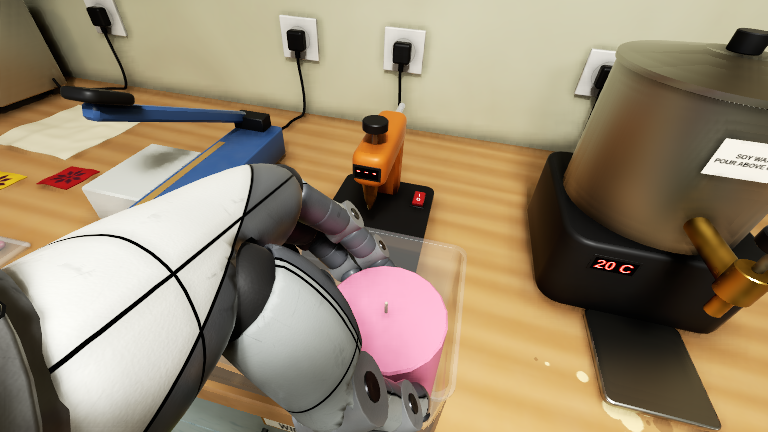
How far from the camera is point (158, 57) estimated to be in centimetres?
87.2

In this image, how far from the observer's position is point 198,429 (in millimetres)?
549

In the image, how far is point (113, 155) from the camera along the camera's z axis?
2.213ft

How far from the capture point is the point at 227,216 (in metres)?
0.08

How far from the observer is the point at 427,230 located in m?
0.55

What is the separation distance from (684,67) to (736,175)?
0.11 meters

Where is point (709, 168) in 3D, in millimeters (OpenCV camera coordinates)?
(293, -43, 313)

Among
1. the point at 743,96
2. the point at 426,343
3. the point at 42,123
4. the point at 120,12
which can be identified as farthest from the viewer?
the point at 120,12

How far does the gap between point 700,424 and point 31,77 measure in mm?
1337

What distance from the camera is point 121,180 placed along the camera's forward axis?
1.684 ft

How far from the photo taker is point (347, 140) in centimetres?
76.6

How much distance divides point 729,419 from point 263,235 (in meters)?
0.50

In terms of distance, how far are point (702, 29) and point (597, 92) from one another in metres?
0.17

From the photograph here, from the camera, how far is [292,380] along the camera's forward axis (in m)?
0.09

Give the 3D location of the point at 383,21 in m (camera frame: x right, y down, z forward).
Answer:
(-0.001, -0.390, 0.697)

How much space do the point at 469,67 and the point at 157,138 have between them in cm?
66.8

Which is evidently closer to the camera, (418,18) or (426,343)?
(426,343)

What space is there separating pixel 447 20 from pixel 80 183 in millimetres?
725

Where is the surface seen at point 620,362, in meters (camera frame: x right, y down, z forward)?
(0.262, 0.162, 0.386)

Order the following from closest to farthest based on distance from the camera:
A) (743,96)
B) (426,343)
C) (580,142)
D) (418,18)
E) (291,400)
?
(291,400) < (426,343) < (743,96) < (580,142) < (418,18)

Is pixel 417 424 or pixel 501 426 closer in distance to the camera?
pixel 417 424

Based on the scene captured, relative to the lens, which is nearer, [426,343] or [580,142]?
[426,343]

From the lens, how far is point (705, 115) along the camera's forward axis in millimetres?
300
